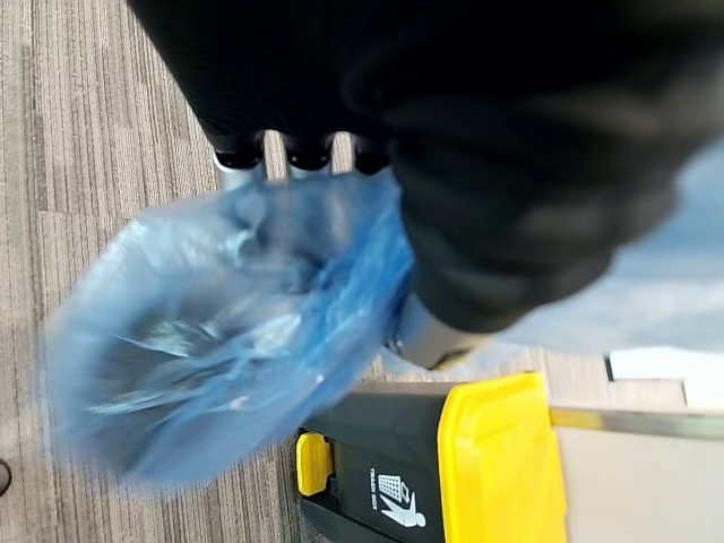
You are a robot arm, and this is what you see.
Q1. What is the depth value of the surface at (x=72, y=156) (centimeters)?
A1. 55.3 cm

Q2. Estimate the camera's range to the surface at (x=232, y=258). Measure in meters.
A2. 0.115 m

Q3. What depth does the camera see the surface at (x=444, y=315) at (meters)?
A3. 0.092 m

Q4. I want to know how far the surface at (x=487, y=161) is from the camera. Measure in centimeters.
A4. 5.5 cm

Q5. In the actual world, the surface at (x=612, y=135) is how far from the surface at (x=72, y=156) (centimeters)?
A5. 73.3 cm

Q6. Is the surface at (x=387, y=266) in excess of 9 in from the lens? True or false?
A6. false

